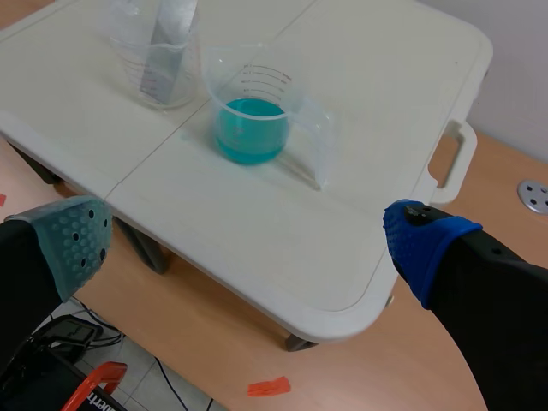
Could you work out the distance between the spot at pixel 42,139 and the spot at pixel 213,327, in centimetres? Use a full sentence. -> The segment joining the spot at pixel 42,139 and the spot at pixel 213,327 has a length of 32.4 cm.
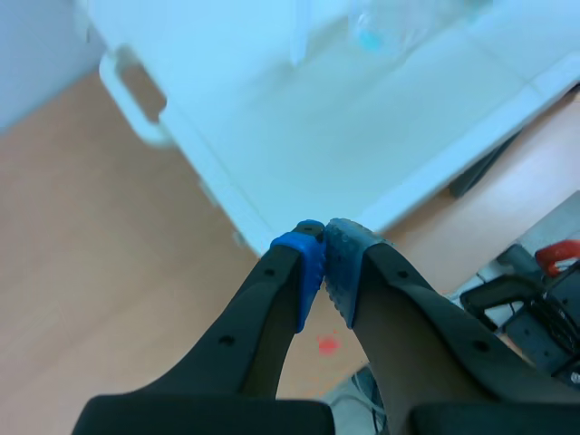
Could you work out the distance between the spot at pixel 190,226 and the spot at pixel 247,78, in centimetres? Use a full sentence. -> The segment joining the spot at pixel 190,226 and the spot at pixel 247,78 has a length of 27.6 cm.
